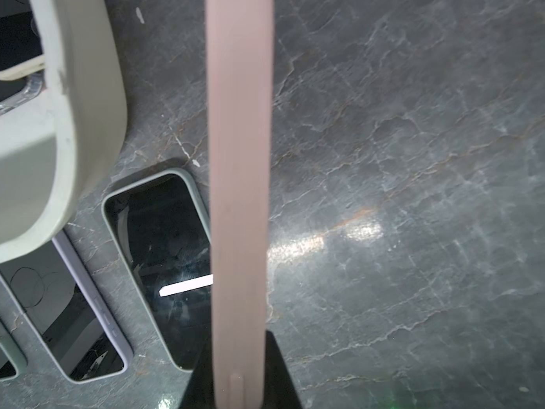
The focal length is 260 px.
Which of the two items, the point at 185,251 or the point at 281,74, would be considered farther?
the point at 185,251

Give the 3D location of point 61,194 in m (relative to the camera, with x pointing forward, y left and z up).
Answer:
(0.098, 0.087, 0.004)

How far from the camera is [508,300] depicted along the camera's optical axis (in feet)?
0.62

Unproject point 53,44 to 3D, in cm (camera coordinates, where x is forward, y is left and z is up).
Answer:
(8.1, 7.7, 5.2)

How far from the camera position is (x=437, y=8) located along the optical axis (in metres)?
0.14

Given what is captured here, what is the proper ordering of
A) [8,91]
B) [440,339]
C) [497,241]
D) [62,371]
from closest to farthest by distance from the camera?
[8,91]
[497,241]
[440,339]
[62,371]

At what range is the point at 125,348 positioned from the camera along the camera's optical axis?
222 millimetres

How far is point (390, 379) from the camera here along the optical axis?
21.5 cm

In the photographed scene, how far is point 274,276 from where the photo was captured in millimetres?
196

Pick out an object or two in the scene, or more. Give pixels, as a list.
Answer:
- pink phone (237,165)

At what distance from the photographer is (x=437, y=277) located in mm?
188

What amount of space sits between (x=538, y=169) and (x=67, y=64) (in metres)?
0.23

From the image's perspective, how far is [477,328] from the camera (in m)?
0.20

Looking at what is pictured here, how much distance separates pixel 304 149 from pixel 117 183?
137 mm

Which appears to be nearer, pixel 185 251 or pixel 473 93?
pixel 473 93

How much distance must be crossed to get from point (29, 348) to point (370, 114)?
0.36m

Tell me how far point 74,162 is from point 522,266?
0.25m

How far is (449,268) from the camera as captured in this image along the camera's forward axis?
0.608ft
